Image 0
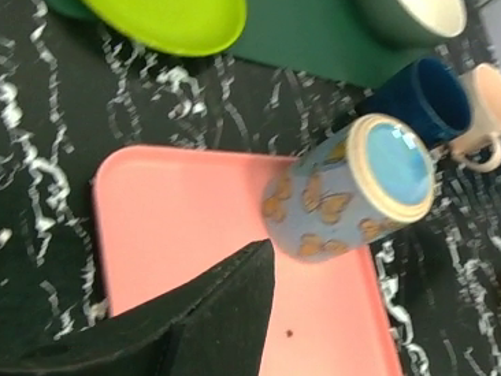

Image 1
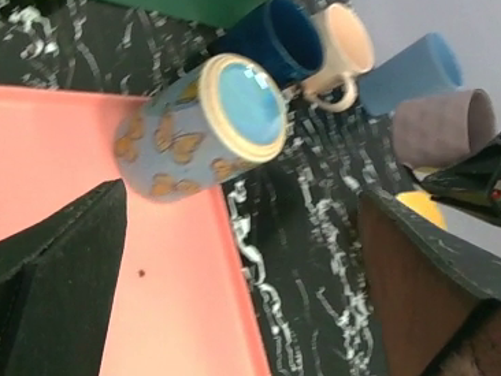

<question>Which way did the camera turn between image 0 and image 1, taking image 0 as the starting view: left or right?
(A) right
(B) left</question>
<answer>(A) right</answer>
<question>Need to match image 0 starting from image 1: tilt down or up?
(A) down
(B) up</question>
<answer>(B) up</answer>
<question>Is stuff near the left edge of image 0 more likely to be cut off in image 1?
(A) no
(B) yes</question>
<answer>(B) yes</answer>
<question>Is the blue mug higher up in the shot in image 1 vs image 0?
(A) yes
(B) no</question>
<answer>(A) yes</answer>
